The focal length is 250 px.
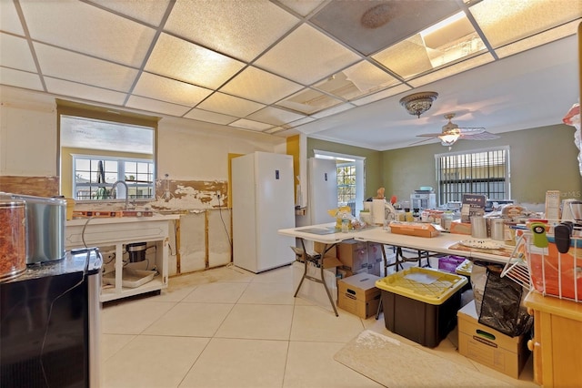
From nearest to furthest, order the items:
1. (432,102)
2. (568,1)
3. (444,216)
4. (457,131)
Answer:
(568,1) < (444,216) < (432,102) < (457,131)

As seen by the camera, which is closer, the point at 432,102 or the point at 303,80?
the point at 303,80

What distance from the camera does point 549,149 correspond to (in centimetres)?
421

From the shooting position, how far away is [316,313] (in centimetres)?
242

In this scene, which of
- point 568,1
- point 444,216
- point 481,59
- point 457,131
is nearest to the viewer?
point 568,1

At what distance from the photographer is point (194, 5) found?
1.45m

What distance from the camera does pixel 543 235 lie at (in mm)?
1028

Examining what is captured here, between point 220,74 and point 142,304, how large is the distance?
99.2 inches

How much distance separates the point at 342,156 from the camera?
5535 mm

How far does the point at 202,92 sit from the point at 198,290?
233 cm

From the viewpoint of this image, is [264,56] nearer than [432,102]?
Yes

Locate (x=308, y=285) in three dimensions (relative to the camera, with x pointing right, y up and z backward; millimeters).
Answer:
(197, -1016, -2746)

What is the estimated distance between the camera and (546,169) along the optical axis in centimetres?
424

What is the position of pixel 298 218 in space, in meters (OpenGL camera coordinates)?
(0.15, -0.46, -4.73)

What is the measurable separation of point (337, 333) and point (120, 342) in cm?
176

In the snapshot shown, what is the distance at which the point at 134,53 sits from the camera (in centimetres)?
191

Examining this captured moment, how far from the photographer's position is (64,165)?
3.19 metres

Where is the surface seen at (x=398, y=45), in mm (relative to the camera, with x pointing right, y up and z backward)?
(818, 1128, -1875)

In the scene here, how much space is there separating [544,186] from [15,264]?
6398mm

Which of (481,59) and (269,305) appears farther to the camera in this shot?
(269,305)

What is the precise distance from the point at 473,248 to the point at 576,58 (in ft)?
6.43

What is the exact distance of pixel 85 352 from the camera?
3.34 ft

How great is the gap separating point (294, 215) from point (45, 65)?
3.35 meters
